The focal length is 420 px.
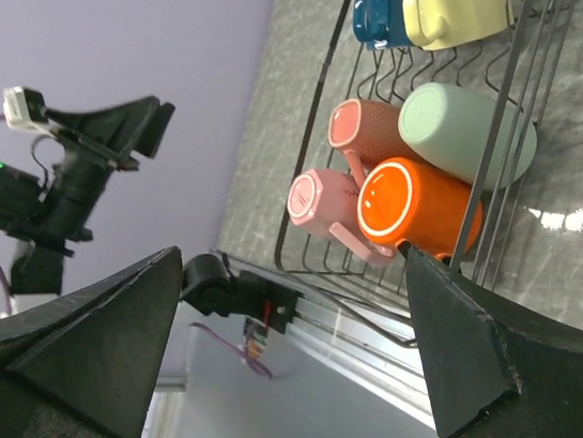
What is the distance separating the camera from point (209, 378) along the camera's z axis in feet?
2.790

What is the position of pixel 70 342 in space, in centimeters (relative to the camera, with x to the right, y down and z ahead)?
(-4.3, 2.4, 8.4)

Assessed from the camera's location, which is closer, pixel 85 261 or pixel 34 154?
pixel 34 154

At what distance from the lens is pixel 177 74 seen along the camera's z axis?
0.923m

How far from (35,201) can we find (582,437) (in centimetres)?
57.0

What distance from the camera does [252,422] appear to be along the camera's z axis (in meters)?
0.680

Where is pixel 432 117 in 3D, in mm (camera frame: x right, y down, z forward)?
(110, -79, 321)

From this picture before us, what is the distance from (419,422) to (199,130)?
75.0 cm

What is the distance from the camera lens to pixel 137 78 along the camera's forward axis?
34.76 inches

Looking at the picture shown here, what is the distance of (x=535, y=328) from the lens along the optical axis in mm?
78

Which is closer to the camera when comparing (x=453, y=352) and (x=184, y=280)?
(x=453, y=352)

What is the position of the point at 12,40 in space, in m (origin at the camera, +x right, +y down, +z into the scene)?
(-0.511, -0.327, 0.772)

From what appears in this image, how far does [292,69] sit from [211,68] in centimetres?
22.3

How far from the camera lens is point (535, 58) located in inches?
15.73

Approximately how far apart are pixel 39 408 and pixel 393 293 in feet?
1.483

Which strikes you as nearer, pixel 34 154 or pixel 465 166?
pixel 465 166

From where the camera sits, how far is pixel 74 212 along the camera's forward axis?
52.8cm

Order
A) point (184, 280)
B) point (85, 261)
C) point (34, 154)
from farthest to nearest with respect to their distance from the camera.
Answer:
point (85, 261) → point (34, 154) → point (184, 280)

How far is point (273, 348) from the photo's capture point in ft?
2.223

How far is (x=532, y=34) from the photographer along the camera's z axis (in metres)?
0.407

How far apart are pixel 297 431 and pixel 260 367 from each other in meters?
0.136

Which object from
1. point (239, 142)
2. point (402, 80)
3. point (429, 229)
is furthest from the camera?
point (239, 142)

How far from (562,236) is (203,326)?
687 millimetres
